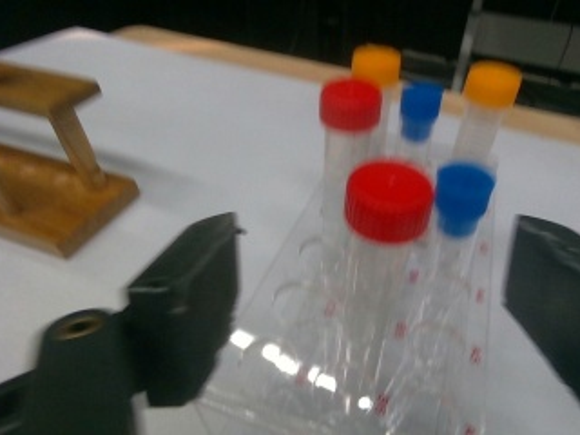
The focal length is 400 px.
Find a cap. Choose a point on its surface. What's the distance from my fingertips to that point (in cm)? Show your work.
Where the fingertips would meet: at (363, 240), depth: about 11.2 cm
Cap: at (388, 203), depth: about 8.7 cm
Ahead = object depth - fingertip depth = 8.7 - 11.2 = -2.5 cm
Right of the fingertips: about 0.3 cm
Down from the fingertips: about -0.9 cm
Total distance = sqrt(ahead^2 + right^2 + down^2) = sqrt((-2.5)^2 + 0.3^2 + (-0.9)^2) = 2.7 cm
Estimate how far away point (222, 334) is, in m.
0.084
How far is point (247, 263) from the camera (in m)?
0.239
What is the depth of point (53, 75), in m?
0.229
